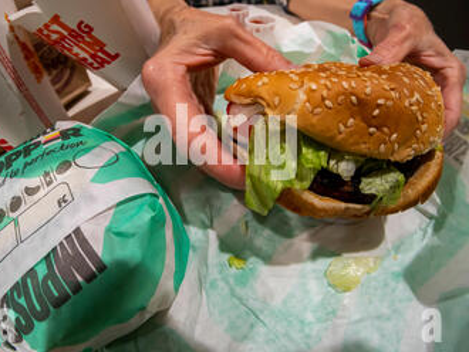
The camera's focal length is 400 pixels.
which one is more distant the burger patty or the impossible burger packaging burger patty
Determine the physical width of the hamburger. (Unit: inches) Round it. Leave out the unit. 5
depth of the bottom bun @ (x=364, y=210)
(Unit: inches) Round it. Leave out the unit. 9
What is the direct line distance between the burger patty @ (x=353, y=186) and the impossible burger packaging @ (x=74, y=244)? (Unit: inches) Round it. Leave out the unit. 6
